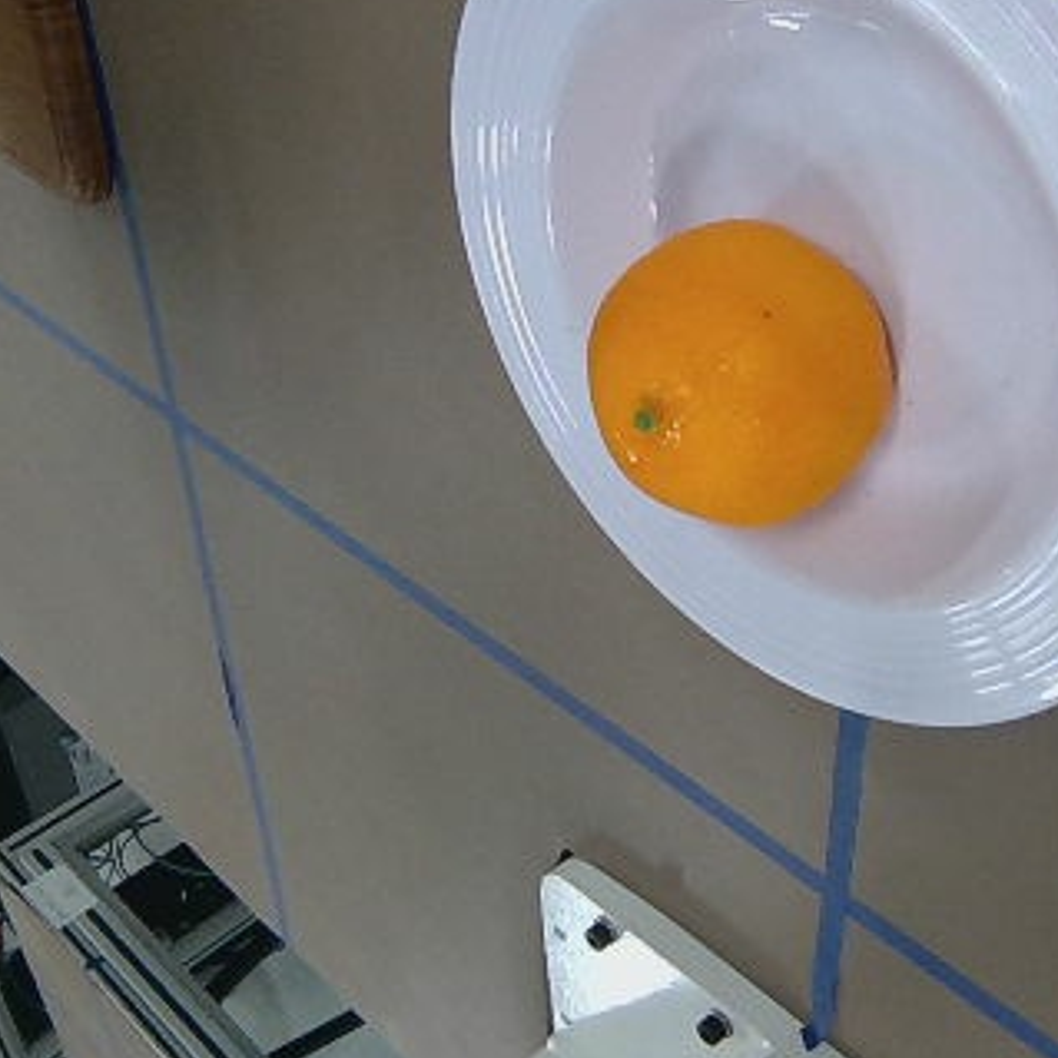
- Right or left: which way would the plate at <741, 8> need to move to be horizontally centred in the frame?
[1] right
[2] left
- [2] left
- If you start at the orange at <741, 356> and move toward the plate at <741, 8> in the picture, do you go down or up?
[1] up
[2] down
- [1] up
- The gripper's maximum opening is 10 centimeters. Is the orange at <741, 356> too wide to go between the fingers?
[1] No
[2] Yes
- [1] No
